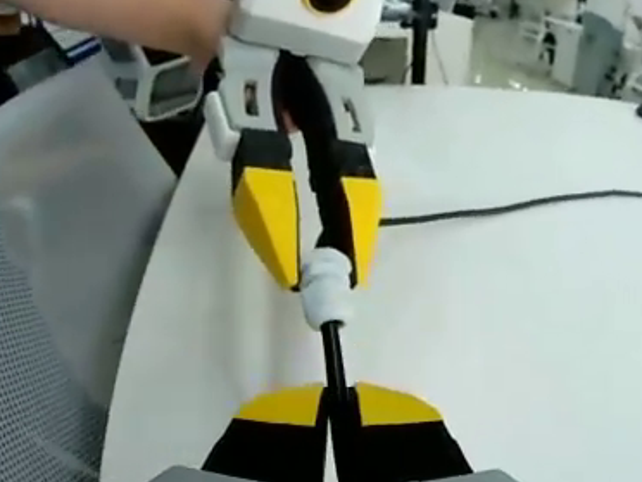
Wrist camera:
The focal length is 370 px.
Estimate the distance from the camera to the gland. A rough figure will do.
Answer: 134 millimeters
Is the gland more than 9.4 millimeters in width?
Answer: Yes
